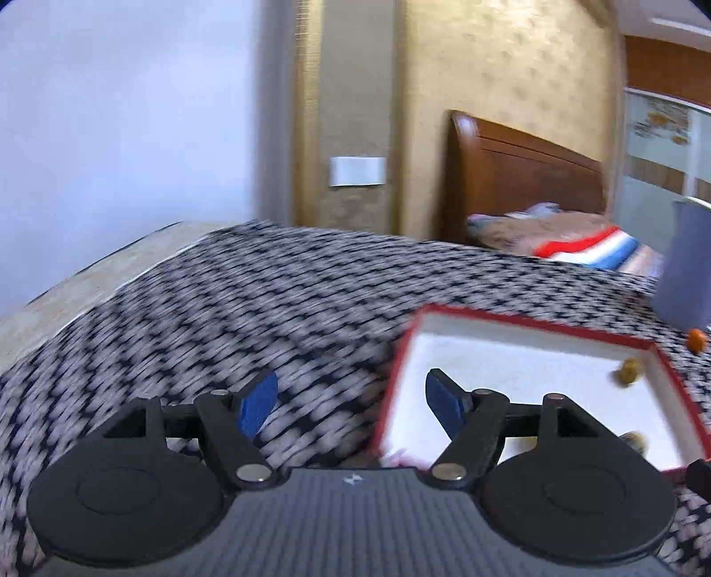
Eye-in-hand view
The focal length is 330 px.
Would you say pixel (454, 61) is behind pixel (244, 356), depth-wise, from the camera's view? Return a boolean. True
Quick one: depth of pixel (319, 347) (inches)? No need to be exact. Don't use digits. Thirteen inches.
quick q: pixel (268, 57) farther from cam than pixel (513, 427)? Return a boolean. True
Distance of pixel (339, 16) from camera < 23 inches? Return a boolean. False
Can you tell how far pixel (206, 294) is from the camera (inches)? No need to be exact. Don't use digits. Seventeen inches.
